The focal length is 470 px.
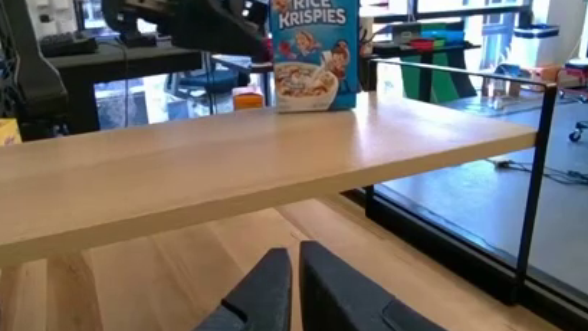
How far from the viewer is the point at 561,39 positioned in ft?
14.944

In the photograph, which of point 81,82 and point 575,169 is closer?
point 81,82

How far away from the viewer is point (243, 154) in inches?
12.28

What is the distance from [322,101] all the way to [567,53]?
4.965 meters

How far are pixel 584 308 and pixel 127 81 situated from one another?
1075mm

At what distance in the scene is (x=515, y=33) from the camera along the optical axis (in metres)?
4.605

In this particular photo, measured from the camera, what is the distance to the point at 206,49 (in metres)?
0.407

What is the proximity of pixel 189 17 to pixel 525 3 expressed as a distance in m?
5.052

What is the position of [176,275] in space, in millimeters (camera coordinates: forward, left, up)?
(434, 113, -105)

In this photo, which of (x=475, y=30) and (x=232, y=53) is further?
(x=475, y=30)

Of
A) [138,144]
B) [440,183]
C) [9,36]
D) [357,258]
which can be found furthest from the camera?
[440,183]

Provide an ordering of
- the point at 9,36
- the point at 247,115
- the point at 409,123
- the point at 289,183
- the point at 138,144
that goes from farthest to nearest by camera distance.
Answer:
the point at 9,36 > the point at 247,115 > the point at 409,123 > the point at 138,144 > the point at 289,183

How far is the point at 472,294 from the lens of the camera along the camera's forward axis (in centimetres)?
40.8

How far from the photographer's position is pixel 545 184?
3031 mm

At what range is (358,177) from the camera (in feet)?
0.921

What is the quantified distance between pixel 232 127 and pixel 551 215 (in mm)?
2677

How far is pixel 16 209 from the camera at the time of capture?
234mm

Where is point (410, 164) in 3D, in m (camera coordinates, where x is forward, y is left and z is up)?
(0.296, -0.071, 0.000)

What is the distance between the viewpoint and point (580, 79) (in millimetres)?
4393

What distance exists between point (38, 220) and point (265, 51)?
0.798 ft

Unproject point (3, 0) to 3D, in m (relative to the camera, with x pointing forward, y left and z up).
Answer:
(0.585, 0.384, 0.218)

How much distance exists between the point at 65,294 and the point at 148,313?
0.089 m

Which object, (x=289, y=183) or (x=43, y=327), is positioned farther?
(x=43, y=327)
